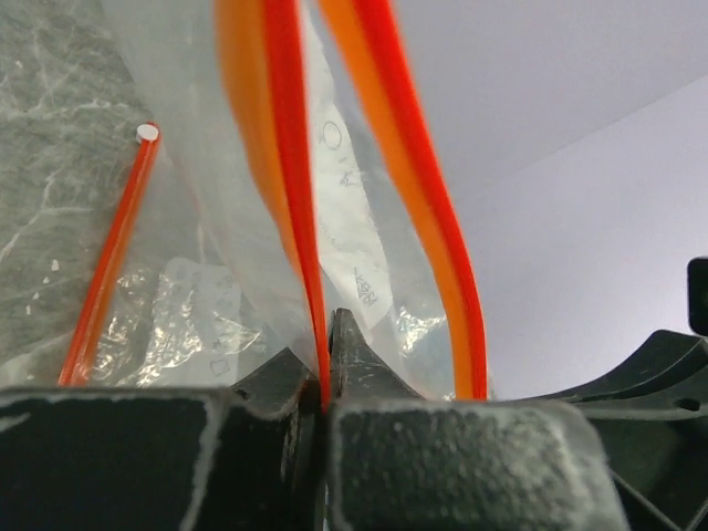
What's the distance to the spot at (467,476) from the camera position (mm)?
Approx. 32 mm
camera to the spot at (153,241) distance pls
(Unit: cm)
Approx. 30.2 cm
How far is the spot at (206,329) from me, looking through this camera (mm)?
Approx. 308 mm
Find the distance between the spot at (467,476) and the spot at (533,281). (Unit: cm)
Approx. 85.4 cm
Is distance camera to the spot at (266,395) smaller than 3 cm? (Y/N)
N
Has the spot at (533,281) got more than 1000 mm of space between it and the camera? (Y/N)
N
